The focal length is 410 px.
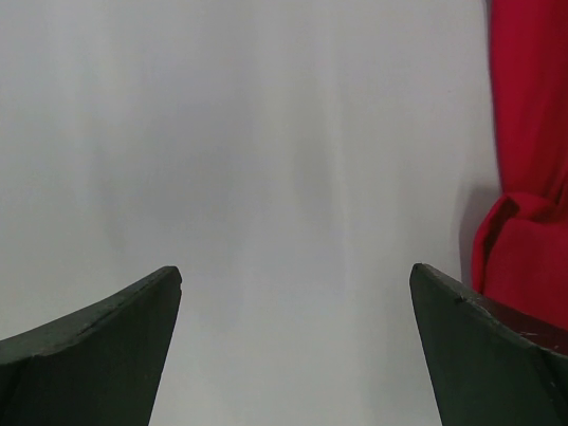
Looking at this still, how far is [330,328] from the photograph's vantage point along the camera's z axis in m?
0.28

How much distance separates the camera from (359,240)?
28.3 cm

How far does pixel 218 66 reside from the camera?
26.4 cm

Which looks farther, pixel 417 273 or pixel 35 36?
pixel 35 36

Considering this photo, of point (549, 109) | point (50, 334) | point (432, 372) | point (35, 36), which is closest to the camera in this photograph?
point (50, 334)

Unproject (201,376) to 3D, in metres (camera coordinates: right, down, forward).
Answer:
(-0.055, 0.110, 0.274)

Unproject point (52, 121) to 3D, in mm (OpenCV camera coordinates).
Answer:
(-139, -55, 253)

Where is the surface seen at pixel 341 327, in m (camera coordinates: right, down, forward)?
(0.040, 0.080, 0.285)

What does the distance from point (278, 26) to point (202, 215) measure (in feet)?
0.43

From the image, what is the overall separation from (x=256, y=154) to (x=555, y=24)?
8.62 inches

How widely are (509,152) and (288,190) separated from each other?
0.16 m

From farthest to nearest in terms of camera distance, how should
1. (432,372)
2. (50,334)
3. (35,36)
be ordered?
1. (35,36)
2. (432,372)
3. (50,334)

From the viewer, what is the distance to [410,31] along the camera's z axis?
279 mm

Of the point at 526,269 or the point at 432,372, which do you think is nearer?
the point at 432,372

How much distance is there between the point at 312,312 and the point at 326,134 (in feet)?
0.40

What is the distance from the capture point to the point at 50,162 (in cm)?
25.4

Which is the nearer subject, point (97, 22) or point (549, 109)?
point (97, 22)

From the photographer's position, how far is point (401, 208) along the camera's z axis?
0.936ft

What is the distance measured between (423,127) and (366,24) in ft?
0.26

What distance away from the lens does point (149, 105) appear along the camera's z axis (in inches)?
10.23

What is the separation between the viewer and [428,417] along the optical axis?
11.71 inches

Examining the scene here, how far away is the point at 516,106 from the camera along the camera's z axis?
0.926 ft

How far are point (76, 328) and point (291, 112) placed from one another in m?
0.21
